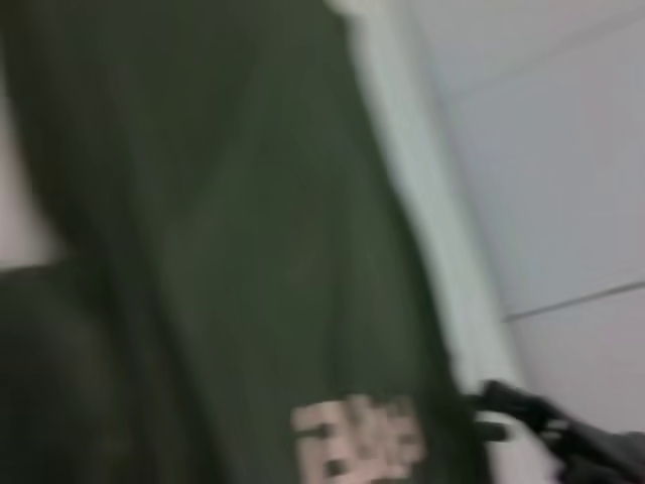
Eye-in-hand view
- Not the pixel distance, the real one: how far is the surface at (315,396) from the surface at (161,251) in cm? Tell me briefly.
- Roughly 13.0 cm.
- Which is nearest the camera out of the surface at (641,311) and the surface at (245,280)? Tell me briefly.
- Closer: the surface at (245,280)
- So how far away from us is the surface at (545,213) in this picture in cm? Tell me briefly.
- Approximately 93.9 cm.
